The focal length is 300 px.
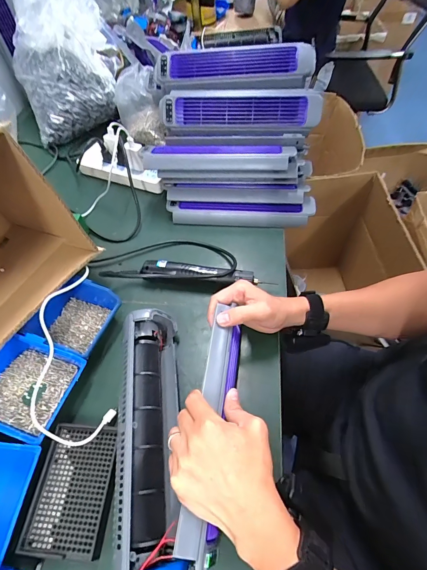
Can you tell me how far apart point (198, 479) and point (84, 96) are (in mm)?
888

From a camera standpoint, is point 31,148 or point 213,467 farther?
point 31,148

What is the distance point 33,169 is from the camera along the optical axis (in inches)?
15.64

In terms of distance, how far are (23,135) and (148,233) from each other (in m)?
0.534

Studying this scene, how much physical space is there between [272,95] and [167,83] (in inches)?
8.76

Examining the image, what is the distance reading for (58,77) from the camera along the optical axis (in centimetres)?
76.6

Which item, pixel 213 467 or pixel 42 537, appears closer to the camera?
pixel 213 467

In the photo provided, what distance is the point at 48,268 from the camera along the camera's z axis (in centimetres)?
54.0

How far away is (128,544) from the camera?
0.980 ft

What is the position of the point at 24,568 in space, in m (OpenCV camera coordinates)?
(-0.214, 0.320, 0.345)

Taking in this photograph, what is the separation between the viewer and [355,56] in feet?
4.076

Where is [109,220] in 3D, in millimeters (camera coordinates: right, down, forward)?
(-235, -147, 692)

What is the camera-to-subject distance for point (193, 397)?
0.344 m

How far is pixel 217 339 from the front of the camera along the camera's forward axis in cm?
40.9

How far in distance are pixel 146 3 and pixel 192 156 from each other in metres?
1.294

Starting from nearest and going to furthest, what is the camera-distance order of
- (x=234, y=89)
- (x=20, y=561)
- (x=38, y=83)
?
(x=20, y=561) → (x=234, y=89) → (x=38, y=83)

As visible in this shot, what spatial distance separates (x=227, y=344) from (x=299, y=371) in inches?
10.58

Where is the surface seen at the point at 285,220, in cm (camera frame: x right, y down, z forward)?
(14.7, -13.0, 62.0)

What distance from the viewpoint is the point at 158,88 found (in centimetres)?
68.1

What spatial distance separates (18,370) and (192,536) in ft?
1.093

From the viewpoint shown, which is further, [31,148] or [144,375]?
[31,148]

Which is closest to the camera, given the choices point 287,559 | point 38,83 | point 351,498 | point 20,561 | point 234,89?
point 287,559

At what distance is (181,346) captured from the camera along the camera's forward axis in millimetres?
492
